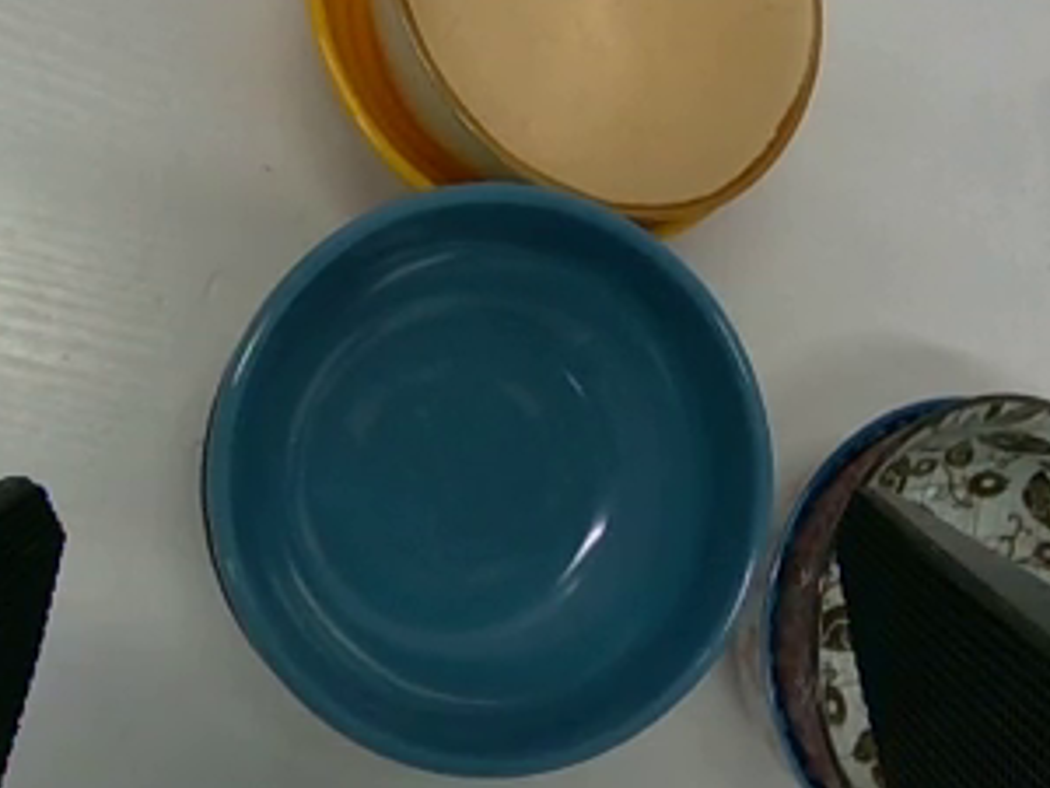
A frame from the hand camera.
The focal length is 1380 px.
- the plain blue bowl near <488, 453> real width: 116 mm
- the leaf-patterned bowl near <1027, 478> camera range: 354 mm
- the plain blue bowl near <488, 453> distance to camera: 309 mm
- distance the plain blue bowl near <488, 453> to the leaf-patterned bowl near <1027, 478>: 147 mm
